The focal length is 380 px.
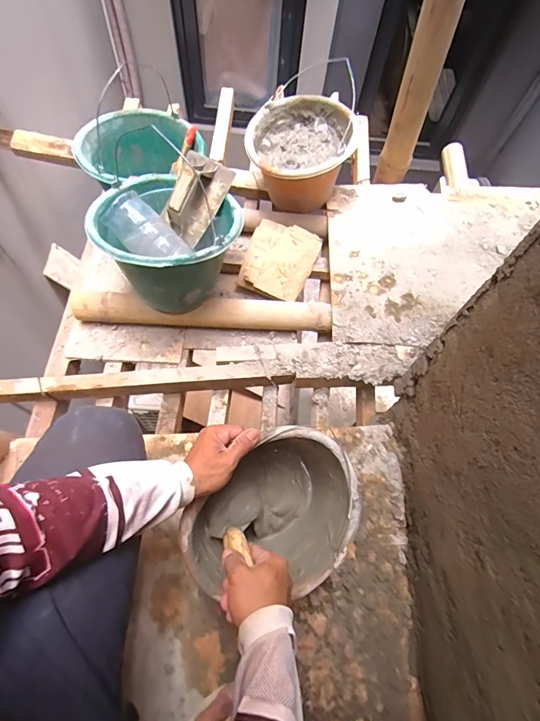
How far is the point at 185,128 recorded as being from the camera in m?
0.899

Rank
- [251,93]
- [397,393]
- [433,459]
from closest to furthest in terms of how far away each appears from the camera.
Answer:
[433,459] → [397,393] → [251,93]

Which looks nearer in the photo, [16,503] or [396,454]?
[16,503]

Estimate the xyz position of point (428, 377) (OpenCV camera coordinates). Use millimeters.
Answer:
(246, 26, 597)

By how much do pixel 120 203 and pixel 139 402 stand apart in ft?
4.872

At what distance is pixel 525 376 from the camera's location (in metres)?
0.382

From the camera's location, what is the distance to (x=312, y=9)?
5.353ft

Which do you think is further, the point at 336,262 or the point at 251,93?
the point at 251,93

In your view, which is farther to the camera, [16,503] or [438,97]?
[438,97]

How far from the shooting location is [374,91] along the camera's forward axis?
6.483 feet

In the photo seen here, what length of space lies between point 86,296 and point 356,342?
1.879ft

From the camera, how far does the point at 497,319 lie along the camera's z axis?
429 mm

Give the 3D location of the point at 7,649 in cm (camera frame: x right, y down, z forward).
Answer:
(-25.7, 28.3, 37.7)

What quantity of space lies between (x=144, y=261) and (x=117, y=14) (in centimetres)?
177.5

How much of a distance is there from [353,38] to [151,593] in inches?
87.80

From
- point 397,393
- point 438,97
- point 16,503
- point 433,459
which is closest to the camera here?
point 16,503

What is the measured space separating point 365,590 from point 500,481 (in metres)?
0.366

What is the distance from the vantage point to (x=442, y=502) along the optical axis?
537 mm

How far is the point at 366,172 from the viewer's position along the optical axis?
3.658 ft

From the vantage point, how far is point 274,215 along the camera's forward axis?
3.039 feet

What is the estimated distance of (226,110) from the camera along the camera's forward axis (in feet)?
3.682

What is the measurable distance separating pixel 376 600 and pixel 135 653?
40.1 cm

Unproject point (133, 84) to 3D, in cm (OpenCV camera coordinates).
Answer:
(-69.8, -140.9, 196.0)
